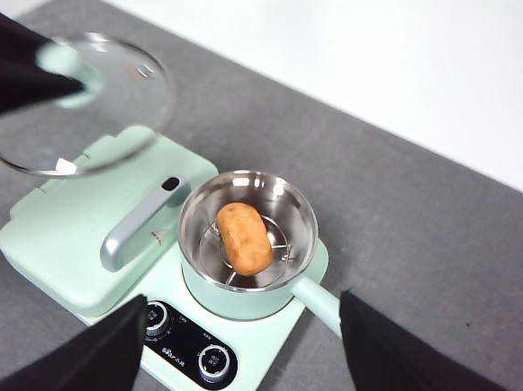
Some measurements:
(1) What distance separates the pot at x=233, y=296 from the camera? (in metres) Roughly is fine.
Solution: 0.42 metres.
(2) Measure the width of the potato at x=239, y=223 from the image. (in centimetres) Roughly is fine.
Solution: 5 centimetres.
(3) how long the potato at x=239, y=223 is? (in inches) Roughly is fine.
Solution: 3 inches.
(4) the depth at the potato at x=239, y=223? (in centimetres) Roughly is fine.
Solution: 45 centimetres.
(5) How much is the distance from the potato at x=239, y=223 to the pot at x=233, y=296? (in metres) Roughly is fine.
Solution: 0.08 metres.
